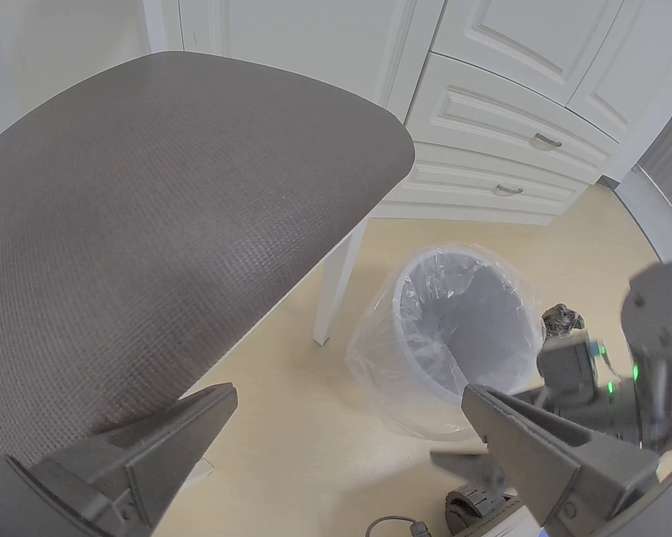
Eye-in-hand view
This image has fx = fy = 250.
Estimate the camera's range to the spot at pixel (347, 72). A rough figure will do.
35 centimetres
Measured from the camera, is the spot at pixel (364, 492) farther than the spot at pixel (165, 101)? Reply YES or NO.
YES
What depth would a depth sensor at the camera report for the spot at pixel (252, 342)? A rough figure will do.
48 centimetres
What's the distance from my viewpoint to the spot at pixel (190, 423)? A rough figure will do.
6 centimetres
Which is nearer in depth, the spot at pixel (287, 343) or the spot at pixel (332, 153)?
The spot at pixel (332, 153)
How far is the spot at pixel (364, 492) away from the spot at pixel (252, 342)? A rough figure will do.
36 centimetres
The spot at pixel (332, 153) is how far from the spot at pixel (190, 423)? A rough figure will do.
12 centimetres
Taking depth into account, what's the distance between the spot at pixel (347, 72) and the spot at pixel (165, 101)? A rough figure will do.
35 centimetres
